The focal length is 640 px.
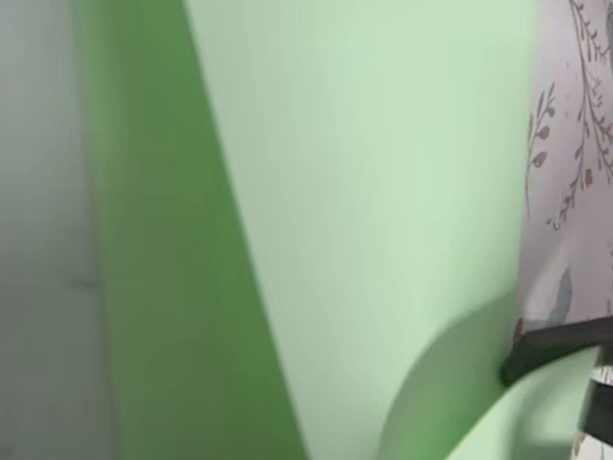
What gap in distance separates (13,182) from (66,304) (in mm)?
13

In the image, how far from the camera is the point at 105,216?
73 mm

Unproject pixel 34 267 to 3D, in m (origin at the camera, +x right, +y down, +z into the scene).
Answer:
(-0.026, 0.003, 0.069)

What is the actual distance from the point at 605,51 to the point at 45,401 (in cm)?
16.6

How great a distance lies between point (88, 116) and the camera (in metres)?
0.07

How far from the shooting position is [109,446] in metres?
0.08

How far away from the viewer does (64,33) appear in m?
0.07

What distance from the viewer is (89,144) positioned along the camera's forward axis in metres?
0.07

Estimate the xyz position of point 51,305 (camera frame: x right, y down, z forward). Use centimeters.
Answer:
(-2.5, 0.7, 7.1)

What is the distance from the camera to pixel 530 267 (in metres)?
0.15

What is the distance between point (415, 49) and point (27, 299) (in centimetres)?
6.2

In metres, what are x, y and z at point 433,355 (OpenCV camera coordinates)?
(0.024, 0.021, 0.115)

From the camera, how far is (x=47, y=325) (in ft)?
0.23

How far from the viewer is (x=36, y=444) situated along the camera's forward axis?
72mm

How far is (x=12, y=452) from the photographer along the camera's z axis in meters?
0.07
